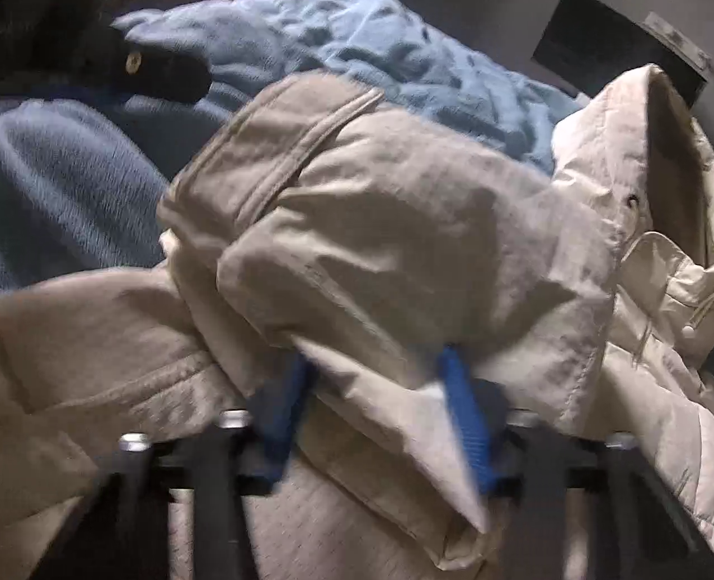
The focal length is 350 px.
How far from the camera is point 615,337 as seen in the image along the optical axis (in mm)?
228

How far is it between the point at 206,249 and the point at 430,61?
48.3 centimetres

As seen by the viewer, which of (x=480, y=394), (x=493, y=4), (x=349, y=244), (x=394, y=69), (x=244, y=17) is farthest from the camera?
(x=493, y=4)

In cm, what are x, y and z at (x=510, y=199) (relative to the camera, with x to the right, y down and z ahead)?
(5.9, -3.5, 12.2)

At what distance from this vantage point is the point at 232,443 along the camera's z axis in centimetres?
7.1

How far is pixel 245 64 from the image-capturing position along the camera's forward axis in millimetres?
281

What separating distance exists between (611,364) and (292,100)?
0.261 meters

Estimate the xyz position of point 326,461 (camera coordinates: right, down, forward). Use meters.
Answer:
(-0.012, 0.063, 0.117)

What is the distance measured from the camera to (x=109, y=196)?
149 millimetres

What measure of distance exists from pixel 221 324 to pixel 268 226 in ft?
0.157

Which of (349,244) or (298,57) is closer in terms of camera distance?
(349,244)

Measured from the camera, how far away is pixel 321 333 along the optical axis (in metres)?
0.115

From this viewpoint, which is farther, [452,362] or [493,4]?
[493,4]

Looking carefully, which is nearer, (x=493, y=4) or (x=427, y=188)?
(x=427, y=188)

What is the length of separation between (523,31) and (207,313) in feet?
5.830

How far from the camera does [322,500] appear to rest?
0.115m

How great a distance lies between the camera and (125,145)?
0.545 feet

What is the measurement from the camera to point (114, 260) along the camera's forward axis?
146 mm

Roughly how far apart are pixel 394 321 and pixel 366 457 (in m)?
0.052

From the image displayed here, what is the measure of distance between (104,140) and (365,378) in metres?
0.197

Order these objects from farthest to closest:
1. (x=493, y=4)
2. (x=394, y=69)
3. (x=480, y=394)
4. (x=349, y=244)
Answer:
(x=493, y=4) > (x=394, y=69) > (x=349, y=244) > (x=480, y=394)

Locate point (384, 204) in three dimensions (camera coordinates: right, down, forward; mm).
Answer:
(9, -29, 114)

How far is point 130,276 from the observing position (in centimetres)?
12.4
